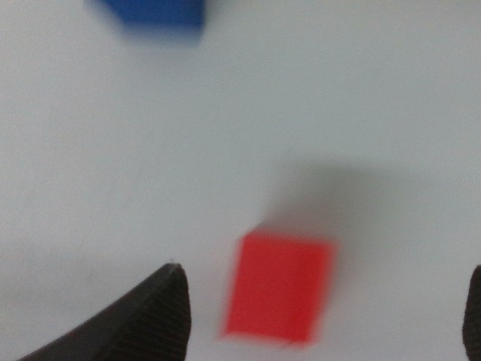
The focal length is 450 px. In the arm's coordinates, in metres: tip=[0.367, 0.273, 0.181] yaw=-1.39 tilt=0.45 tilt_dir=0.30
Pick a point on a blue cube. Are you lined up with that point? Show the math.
Blue cube: pixel (152, 15)
Spot straight below the gripper: (328, 261)
Gap right in the image ≈ -0.102 m
Gap up in the image ≈ 0.139 m
Image right, in the arm's axes = (cos(yaw), sin(yaw)) = (cos(-1.39), sin(-1.39)) = (0.180, -0.984)
Image up, in the arm's axes = (-sin(yaw), cos(yaw)) = (0.984, 0.180)
Move = gap right × image right + gap up × image up = -0.102 × (0.180, -0.984) + 0.139 × (0.984, 0.180) = (0.118, 0.125) m
Goal = tip + move = (0.367, 0.273) + (0.118, 0.125) = (0.485, 0.398) m
Length of the move = √(0.118² + 0.125²) = 0.172 m
Lined up (within 0.02 m)? 0.172 ≥ 0.02, so no
